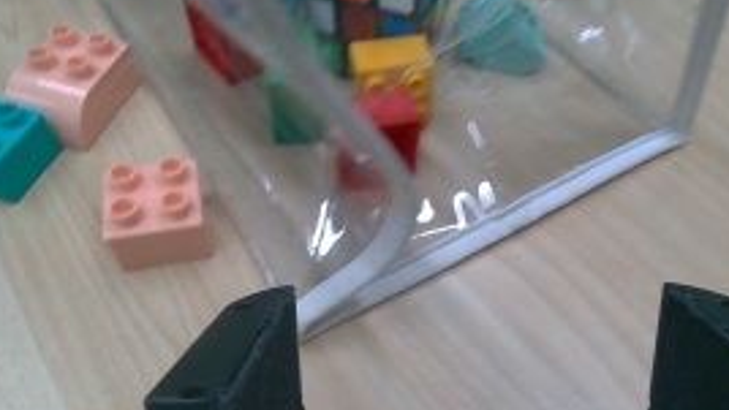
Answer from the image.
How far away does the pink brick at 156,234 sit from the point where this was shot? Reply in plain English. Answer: Estimated at 19.6 cm.
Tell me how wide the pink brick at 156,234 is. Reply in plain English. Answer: Around 3.0 cm across.
